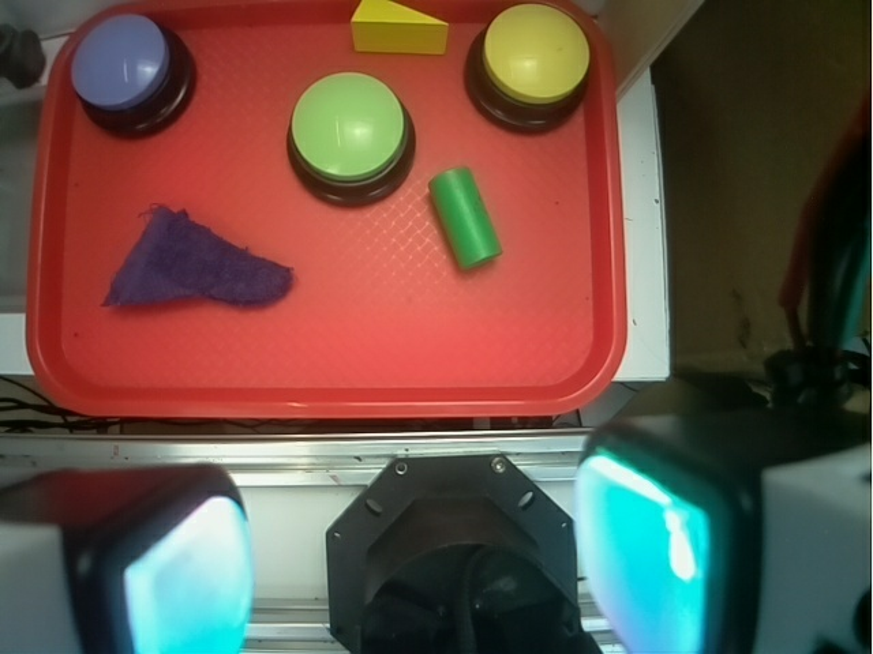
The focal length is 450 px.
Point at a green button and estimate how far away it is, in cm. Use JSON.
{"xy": [349, 132], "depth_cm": 27.5}
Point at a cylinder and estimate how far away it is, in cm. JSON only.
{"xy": [465, 215], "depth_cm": 28.1}
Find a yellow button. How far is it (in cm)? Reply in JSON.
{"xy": [536, 61], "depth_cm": 28.0}
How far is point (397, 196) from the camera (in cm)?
30.8
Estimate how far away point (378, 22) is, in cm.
28.8
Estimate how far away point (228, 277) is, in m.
0.292
